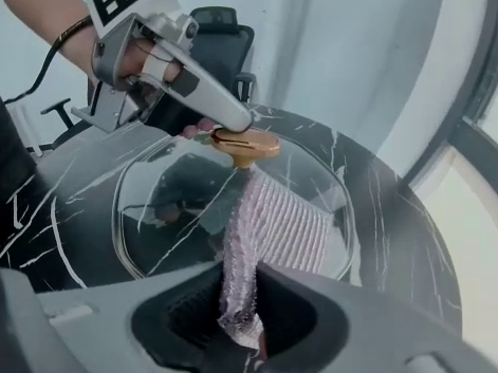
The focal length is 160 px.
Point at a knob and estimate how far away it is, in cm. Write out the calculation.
Pixel: (252, 146)
Endpoints: (215, 147), (279, 150)
Apparent span = sqrt((279 - 215)**2 + (150 - 147)**2) = 64 px
Actual span ~ 6.4 cm
Depth = focal length * actual span / apparent span = 160 * 6.4 / 64 = 16.0 cm
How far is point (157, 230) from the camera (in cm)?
14.5
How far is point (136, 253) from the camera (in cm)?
12.5
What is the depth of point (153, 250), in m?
0.130
